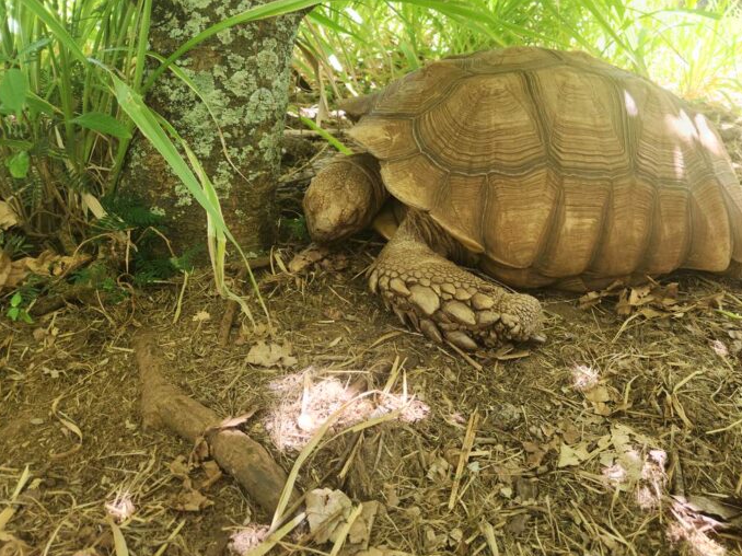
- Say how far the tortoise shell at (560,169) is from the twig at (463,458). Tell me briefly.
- Just about 0.436 m.
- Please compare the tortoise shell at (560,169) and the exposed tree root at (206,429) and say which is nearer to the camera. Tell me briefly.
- The exposed tree root is in front.
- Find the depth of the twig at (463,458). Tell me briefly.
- Its depth is about 0.655 m.
